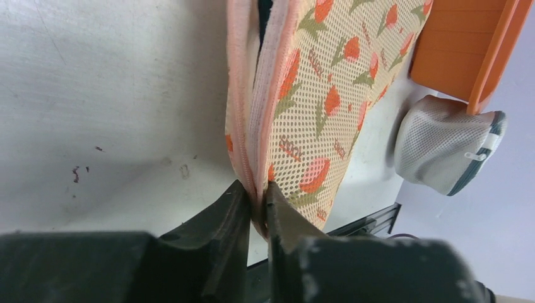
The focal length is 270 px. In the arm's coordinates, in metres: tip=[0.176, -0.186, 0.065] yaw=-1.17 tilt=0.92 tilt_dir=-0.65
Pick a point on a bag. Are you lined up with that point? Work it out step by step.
Bag: at (307, 86)
Where the gripper would land if lowered straight down: (195, 154)
Gap right in the image ≈ 0.046 m
Gap up in the image ≈ 0.046 m
Image right, in the arm's axes = (cos(yaw), sin(yaw)) = (cos(-1.17), sin(-1.17)) = (0.390, -0.921)
Image up, in the arm's axes = (-sin(yaw), cos(yaw)) = (0.921, 0.390)
Move = gap right × image right + gap up × image up = 0.046 × (0.390, -0.921) + 0.046 × (0.921, 0.390) = (0.060, -0.024) m
New position = tip + move = (0.176, -0.186) + (0.060, -0.024) = (0.236, -0.210) m
Distance to move = √(0.060² + (-0.024)²) = 0.065 m
Lined up (within 0.02 m)? 0.065 ≥ 0.02, so no
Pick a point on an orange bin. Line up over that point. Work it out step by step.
Orange bin: at (472, 28)
Where the gripper would land if lowered straight down: (195, 154)
Gap right in the image ≈ 0.388 m
Gap up in the image ≈ 0.069 m
Image right, in the arm's axes = (cos(yaw), sin(yaw)) = (cos(-1.17), sin(-1.17)) = (0.390, -0.921)
Image up, in the arm's axes = (-sin(yaw), cos(yaw)) = (0.921, 0.390)
Move = gap right × image right + gap up × image up = 0.388 × (0.390, -0.921) + 0.069 × (0.921, 0.390) = (0.215, -0.330) m
New position = tip + move = (0.176, -0.186) + (0.215, -0.330) = (0.391, -0.516) m
Distance to move = √(0.215² + (-0.330)²) = 0.394 m
Lined up to begin with (within 0.02 m)? 0.394 ≥ 0.02, so no
